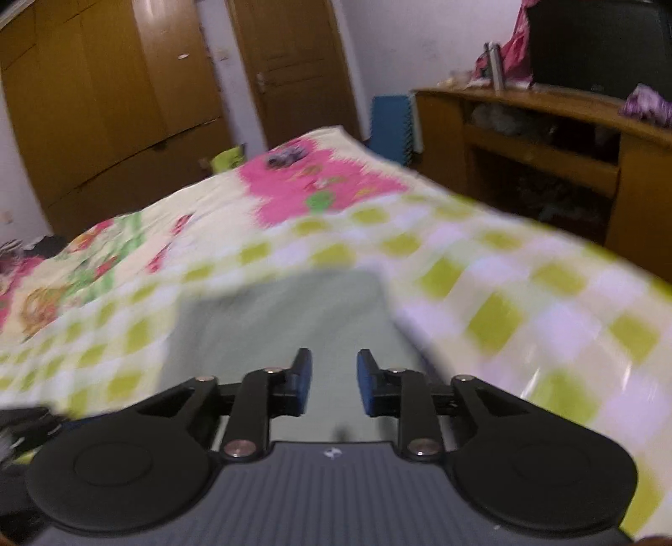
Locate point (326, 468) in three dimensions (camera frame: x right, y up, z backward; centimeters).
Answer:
(0.0, -3.5, -5.0)

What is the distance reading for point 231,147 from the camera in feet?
6.661

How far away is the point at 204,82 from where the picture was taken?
171.8 centimetres

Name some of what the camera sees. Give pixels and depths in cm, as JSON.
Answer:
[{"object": "pants", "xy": [294, 311], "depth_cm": 25.4}, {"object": "blue crate", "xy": [391, 126], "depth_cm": 219.2}, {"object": "wooden door", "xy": [294, 67], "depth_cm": 227.9}]

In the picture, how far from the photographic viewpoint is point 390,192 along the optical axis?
0.609 metres

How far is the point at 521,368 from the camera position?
214 mm

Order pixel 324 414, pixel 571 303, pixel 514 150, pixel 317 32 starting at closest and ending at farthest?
1. pixel 324 414
2. pixel 571 303
3. pixel 514 150
4. pixel 317 32

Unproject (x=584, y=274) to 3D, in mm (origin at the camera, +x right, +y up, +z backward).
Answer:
(286, 6, -262)

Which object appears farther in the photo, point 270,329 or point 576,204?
point 576,204

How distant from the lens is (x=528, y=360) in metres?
0.215

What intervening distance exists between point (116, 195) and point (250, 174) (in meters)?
1.633

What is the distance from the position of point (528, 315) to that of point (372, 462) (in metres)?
0.263

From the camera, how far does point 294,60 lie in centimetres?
224.0

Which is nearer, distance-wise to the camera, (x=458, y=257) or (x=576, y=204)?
(x=458, y=257)

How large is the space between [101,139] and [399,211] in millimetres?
2219

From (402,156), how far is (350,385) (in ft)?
7.297

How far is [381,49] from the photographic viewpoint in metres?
1.940

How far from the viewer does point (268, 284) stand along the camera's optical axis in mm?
274
